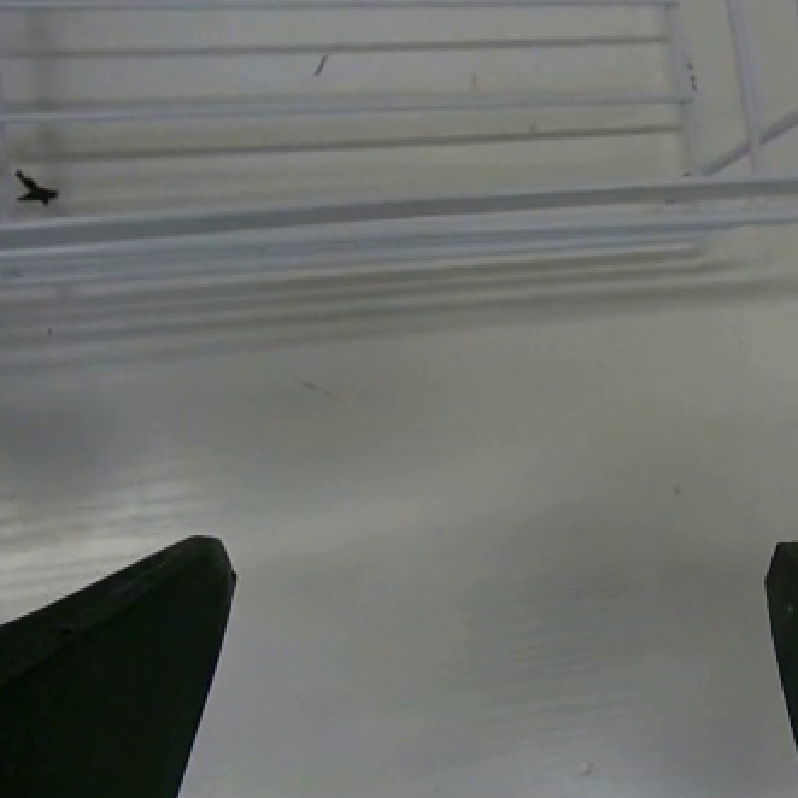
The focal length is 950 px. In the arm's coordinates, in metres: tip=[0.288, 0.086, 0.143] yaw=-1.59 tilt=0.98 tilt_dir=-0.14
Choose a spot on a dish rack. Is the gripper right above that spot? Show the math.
Dish rack: at (261, 73)
Going straight down, the gripper lands at: (436, 549)
Gap right in the image ≈ -0.055 m
Gap up in the image ≈ 0.140 m
Image right, in the arm's axes = (cos(yaw), sin(yaw)) = (cos(-1.59), sin(-1.59)) = (-0.019, -1.000)
Image up, in the arm's axes = (-sin(yaw), cos(yaw)) = (1.000, -0.019)
Move = gap right × image right + gap up × image up = -0.055 × (-0.019, -1.000) + 0.140 × (1.000, -0.019) = (0.141, 0.052) m
New position = tip + move = (0.288, 0.086) + (0.141, 0.052) = (0.429, 0.138) m
Distance to move = √(0.141² + 0.052²) = 0.150 m
Lined up (within 0.02 m)? 0.150 ≥ 0.02, so no
